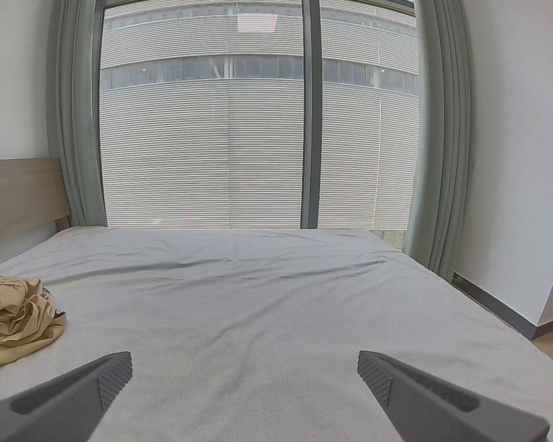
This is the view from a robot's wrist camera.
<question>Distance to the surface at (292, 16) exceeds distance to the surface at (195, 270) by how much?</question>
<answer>My estimate is 0.5 m.</answer>
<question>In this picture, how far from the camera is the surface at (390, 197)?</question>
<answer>Estimated at 1.6 m.</answer>
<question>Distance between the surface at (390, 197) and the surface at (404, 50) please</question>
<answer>My estimate is 1.1 m.</answer>
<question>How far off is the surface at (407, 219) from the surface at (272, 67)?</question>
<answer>Looks like 1.4 m.</answer>
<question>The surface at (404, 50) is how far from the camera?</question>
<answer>I'd estimate 1.4 m.</answer>
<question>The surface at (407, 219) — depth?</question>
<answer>1.6 m or so.</answer>
